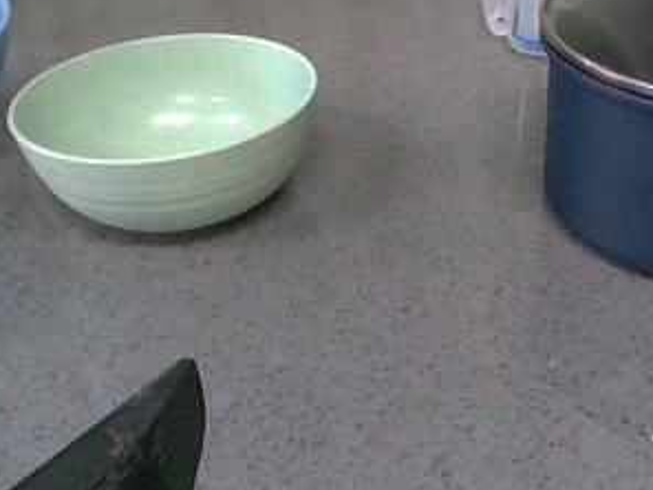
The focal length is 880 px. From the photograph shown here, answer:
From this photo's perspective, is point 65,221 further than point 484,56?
No

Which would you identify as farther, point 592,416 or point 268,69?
point 268,69

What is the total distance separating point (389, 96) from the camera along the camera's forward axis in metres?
0.527

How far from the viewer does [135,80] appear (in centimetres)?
46.7

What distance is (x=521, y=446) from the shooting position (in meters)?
0.293

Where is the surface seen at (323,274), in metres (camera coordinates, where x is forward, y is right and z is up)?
(0.384, 0.000, -0.012)

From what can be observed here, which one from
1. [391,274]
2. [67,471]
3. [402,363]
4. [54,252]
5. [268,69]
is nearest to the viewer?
[67,471]

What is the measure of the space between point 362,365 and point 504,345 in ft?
0.178

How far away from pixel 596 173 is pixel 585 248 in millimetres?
42

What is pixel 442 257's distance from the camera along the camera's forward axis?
0.386 m

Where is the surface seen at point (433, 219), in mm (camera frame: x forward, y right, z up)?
(412, 51, 12)

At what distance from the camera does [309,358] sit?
1.118 feet

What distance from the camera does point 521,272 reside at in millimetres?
372

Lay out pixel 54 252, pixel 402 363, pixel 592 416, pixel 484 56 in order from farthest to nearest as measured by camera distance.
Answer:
pixel 484 56 > pixel 54 252 > pixel 402 363 > pixel 592 416

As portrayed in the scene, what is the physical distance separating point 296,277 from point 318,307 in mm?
24

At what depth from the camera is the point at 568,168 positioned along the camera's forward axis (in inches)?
14.75

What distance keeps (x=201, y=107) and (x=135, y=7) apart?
247 millimetres

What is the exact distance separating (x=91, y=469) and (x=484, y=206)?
349 millimetres

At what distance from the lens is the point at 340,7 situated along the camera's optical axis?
661mm

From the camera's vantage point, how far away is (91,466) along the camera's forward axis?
8.5 centimetres

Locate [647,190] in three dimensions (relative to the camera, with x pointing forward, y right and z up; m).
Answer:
(0.335, 0.128, 0.021)

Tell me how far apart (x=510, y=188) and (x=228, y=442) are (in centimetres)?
19.5

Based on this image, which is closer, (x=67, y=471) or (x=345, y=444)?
(x=67, y=471)
